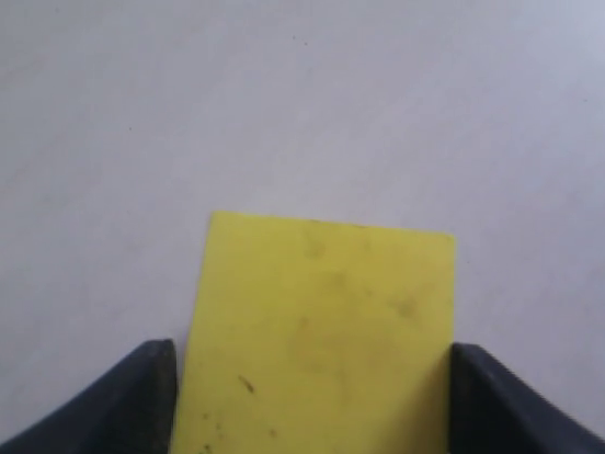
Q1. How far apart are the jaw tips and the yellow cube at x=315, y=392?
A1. From the end effector fingertips to the yellow cube at x=315, y=392 it is 0.6 centimetres.

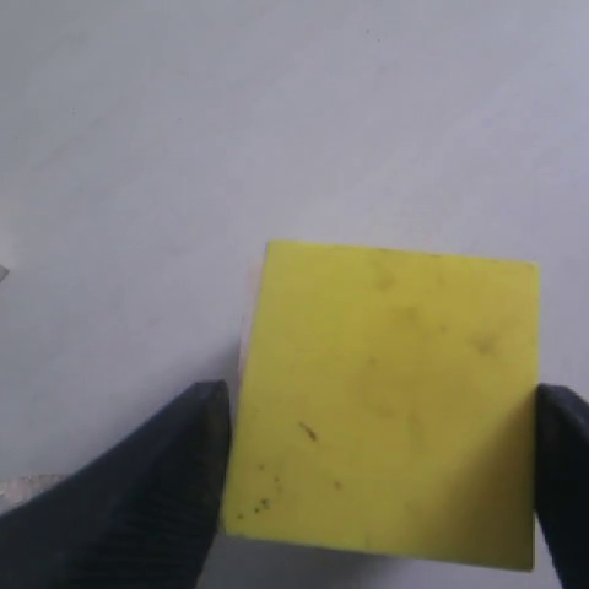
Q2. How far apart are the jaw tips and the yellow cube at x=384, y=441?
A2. From the end effector fingertips to the yellow cube at x=384, y=441 it is 0.6 centimetres.

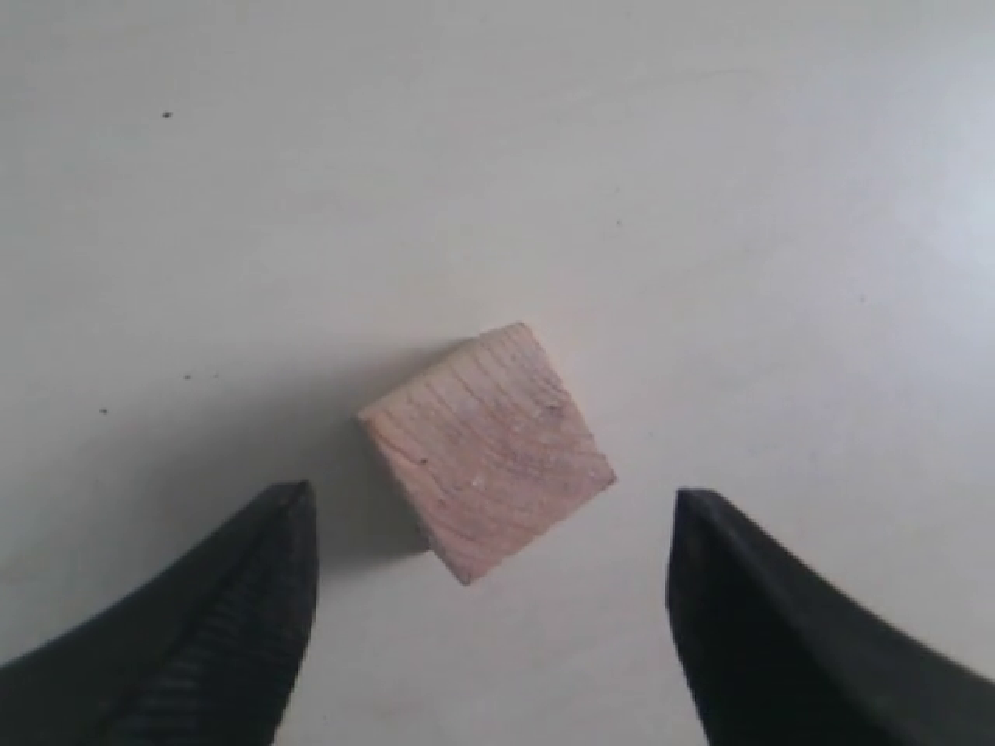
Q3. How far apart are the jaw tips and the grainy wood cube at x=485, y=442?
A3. From the end effector fingertips to the grainy wood cube at x=485, y=442 it is 3.5 centimetres.

